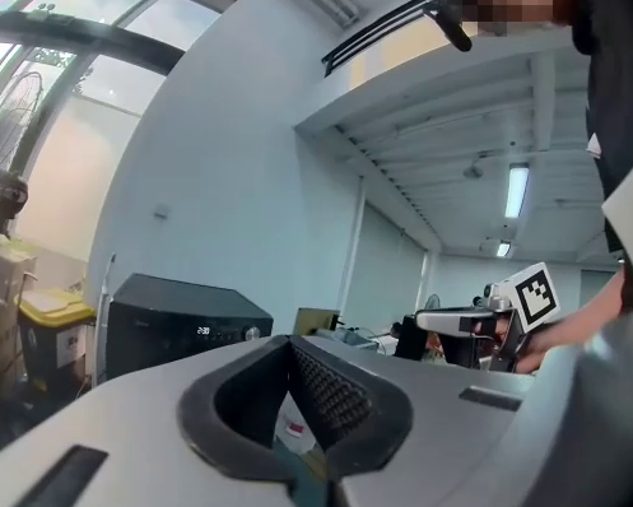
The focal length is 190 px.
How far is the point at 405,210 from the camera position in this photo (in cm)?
332.8

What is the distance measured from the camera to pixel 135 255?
904 millimetres

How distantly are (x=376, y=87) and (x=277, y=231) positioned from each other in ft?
4.579

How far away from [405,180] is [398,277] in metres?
2.045

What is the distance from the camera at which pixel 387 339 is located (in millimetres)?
3632

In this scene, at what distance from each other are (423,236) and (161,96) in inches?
206.90

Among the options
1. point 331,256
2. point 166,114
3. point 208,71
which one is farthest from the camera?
point 331,256

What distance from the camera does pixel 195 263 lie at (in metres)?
1.193

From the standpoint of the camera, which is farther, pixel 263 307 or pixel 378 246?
pixel 378 246

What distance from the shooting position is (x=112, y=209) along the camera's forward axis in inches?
30.19

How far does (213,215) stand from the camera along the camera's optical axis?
125.1 cm

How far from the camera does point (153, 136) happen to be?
0.871 metres

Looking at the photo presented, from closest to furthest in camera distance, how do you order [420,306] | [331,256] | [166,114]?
[166,114]
[331,256]
[420,306]

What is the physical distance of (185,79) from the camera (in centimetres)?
92.0

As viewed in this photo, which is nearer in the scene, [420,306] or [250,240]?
[250,240]

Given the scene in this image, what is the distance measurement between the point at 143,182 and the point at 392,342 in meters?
4.332

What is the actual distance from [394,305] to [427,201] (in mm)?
2165

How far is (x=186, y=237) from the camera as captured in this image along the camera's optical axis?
44.65 inches

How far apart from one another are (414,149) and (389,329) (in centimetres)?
347.1

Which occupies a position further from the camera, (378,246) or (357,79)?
(378,246)

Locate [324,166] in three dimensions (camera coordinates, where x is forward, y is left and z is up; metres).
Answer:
(2.006, -0.102, 0.962)

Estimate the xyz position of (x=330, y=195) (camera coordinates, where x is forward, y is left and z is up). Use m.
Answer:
(2.109, -0.167, 0.650)

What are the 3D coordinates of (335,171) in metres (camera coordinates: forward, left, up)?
(2.145, -0.241, 0.959)
